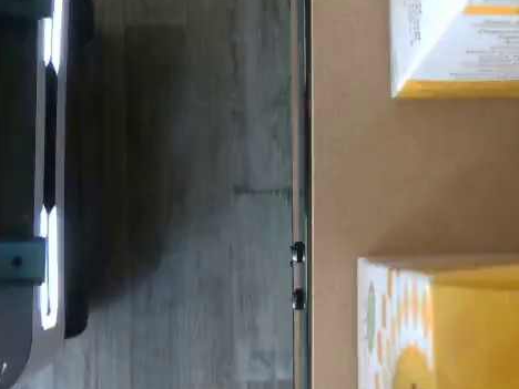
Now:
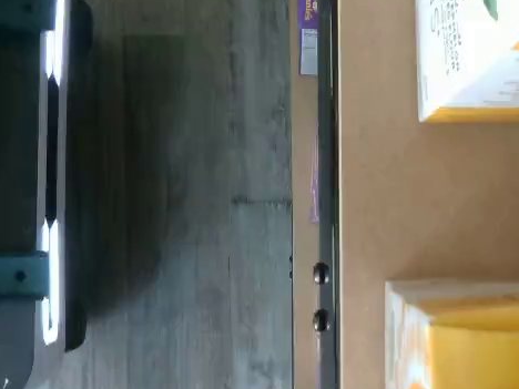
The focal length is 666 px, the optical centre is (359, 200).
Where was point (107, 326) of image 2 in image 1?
[109, 315]
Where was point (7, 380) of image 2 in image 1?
[5, 364]
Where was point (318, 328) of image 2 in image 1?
[296, 307]
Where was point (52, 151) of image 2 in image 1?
[51, 138]
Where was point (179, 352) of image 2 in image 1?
[181, 341]
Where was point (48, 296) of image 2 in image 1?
[46, 281]
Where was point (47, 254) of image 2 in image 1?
[45, 239]
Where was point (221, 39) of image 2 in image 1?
[222, 29]
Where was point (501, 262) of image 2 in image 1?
[474, 238]
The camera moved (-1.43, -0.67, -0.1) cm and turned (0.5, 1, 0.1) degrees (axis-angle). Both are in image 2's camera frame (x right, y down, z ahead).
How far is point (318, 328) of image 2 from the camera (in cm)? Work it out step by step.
Same point in image 1: (296, 307)
Lens distortion: small
Corrected for the turn = (296, 307) rotated by (-0.5, -1, -0.1) degrees = (284, 313)
Parallax in x = 284 − 318 = -34 px
Pixels from centre = 284 − 359 = -75 px
Depth = (focal length × move right − pixels from centre × move ahead) / parallax = (666 × (-1.43) − (-75) × (-0.1)) / (-34) = (-952.38 − 7.5) / (-34) = -959.88 / (-34) = 28.2 cm
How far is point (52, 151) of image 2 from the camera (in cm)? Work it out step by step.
Same point in image 1: (51, 138)
Lens distortion: small
Corrected for the turn = (51, 138) rotated by (-0.5, -1, -0.1) degrees = (37, 144)
Parallax in x = 37 − 52 = -15 px
Pixels from centre = 37 − 359 = -322 px
Depth = (focal length × move right − pixels from centre × move ahead) / parallax = (666 × (-1.43) − (-322) × (-0.1)) / (-15) = (-952.38 − 32.2) / (-15) = -984.58 / (-15) = 65.6 cm
